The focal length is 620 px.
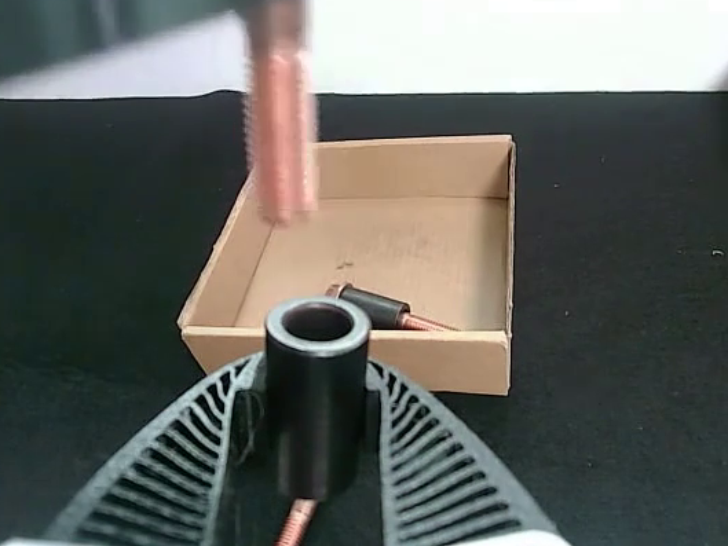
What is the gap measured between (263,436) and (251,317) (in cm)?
23.9

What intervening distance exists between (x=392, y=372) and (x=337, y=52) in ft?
1.266

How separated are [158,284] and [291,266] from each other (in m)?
0.104

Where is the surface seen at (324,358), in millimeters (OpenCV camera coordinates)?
(-7, 15, 110)

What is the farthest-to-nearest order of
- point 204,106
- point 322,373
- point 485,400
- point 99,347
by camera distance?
point 204,106, point 99,347, point 485,400, point 322,373

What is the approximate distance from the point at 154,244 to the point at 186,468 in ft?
1.265

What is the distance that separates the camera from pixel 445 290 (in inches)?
13.64

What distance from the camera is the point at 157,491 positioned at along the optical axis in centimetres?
8.9

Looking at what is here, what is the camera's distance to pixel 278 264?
38.4cm

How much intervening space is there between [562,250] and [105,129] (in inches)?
16.61

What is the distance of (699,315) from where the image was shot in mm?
318

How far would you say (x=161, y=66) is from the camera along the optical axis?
1.664 feet

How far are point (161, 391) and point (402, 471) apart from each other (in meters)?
0.277

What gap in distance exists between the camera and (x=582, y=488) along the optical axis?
0.871 ft

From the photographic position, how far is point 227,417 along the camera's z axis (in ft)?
0.356

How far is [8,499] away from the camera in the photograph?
1.021 ft

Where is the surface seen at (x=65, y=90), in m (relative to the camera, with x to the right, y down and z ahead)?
(-0.270, -0.166, 0.551)

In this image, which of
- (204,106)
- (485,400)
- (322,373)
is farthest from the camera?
(204,106)

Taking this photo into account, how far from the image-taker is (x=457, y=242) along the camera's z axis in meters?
0.371

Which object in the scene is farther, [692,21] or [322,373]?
[692,21]

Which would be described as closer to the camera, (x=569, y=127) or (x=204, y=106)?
(x=569, y=127)

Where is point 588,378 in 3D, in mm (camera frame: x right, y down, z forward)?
(105, 50, 303)

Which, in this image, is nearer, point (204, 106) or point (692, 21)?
point (692, 21)
